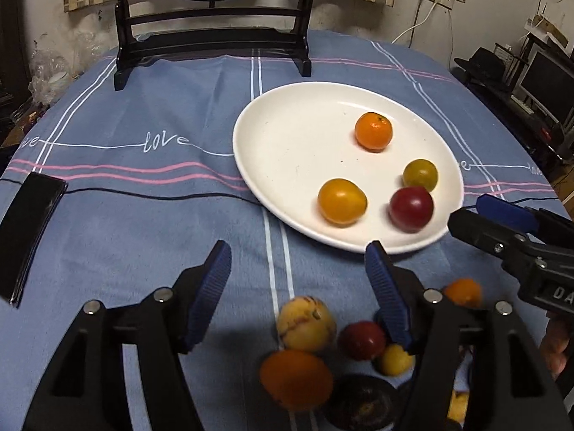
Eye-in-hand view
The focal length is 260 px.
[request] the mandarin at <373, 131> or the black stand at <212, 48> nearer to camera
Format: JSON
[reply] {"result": "mandarin"}
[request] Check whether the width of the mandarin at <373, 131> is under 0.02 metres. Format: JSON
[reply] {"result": false}
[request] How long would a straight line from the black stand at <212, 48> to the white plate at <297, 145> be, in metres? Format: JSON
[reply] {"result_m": 0.290}
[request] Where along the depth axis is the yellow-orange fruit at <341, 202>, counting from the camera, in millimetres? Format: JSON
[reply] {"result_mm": 202}
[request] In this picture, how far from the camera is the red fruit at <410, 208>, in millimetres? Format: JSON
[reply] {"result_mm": 202}
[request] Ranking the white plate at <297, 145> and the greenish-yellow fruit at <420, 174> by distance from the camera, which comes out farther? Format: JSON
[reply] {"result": "white plate"}
